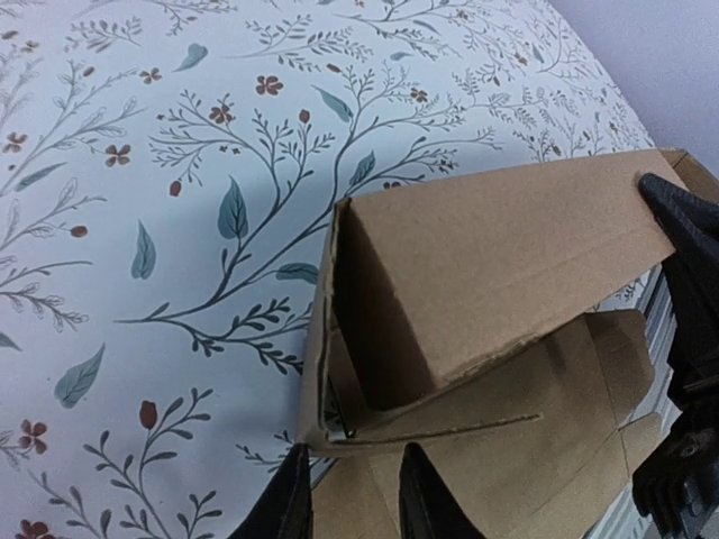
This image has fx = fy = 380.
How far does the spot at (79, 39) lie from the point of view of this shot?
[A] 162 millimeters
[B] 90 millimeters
A
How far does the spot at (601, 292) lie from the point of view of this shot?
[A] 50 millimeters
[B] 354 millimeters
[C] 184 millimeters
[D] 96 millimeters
D
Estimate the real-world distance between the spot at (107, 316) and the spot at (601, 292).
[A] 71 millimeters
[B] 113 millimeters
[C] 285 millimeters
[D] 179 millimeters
D
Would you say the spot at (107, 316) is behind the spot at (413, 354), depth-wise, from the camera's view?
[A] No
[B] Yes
B
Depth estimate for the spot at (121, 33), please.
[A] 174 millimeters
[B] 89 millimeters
A
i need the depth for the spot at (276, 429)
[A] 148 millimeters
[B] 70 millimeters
A
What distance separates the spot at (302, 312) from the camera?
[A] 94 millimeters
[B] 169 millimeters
B
